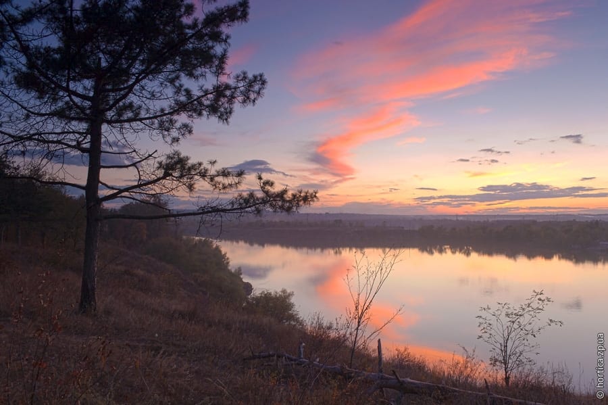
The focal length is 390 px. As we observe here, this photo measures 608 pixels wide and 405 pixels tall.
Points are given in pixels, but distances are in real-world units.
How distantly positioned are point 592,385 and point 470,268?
31.3m

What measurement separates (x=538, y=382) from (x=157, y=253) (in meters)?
37.9

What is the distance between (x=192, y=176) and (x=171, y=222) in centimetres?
164

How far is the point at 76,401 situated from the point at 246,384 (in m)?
2.18

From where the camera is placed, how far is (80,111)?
7504 millimetres

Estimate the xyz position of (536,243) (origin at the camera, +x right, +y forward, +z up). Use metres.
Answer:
(37.50, 63.66, -6.66)

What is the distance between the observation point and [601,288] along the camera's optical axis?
28.5 m

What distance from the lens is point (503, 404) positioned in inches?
193

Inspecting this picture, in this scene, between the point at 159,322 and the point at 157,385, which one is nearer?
the point at 157,385

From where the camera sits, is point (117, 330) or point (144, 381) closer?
point (144, 381)

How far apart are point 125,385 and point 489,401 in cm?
433

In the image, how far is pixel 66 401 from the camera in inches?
124

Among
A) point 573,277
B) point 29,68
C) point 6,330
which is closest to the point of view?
point 6,330

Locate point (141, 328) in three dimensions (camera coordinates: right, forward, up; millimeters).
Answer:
(-3079, 7465, -2381)

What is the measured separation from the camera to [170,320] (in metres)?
9.12

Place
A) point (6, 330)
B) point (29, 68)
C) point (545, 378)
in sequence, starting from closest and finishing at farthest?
point (6, 330) < point (29, 68) < point (545, 378)

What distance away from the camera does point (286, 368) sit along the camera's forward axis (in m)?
6.20

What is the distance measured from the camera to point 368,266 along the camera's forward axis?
8422mm

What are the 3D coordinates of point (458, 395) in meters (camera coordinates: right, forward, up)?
(2.07, 5.29, -2.59)

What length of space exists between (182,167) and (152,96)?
167 centimetres

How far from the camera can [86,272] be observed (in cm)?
776

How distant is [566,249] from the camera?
57844mm

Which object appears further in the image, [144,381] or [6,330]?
[6,330]
